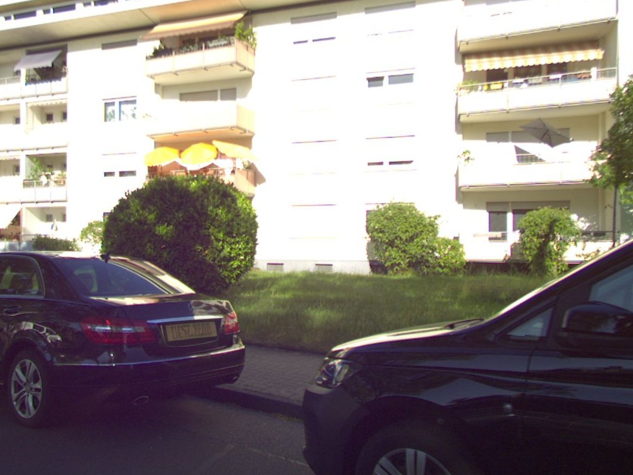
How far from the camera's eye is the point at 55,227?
1105 inches

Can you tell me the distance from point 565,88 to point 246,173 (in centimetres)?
1246

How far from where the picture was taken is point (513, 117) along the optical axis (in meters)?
24.1

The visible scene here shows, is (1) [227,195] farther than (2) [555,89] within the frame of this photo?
No

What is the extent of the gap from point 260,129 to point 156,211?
49.4 ft

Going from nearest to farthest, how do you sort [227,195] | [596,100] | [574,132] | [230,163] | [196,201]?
[196,201]
[227,195]
[596,100]
[574,132]
[230,163]

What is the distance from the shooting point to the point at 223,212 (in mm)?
12018

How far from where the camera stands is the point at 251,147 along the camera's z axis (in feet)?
86.9

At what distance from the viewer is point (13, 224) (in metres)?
30.3

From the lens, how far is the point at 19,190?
93.5ft

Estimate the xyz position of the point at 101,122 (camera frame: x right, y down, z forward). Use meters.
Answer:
(-10.88, -5.68, 27.82)

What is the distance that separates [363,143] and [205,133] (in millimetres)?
6965

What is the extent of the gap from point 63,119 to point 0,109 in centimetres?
391

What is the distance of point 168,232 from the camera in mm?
11570

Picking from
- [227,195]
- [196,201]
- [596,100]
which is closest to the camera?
[196,201]

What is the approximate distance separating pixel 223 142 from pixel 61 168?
399 inches

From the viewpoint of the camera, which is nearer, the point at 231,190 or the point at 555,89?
the point at 231,190

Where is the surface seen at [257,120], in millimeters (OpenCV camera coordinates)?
(-2761, -5187, 26127)

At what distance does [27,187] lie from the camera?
2877 centimetres

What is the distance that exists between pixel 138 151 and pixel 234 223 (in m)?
17.1

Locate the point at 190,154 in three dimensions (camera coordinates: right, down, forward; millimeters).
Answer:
(-5483, -3522, 24551)

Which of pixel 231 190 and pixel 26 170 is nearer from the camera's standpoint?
pixel 231 190

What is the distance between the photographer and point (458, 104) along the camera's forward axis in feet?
76.8
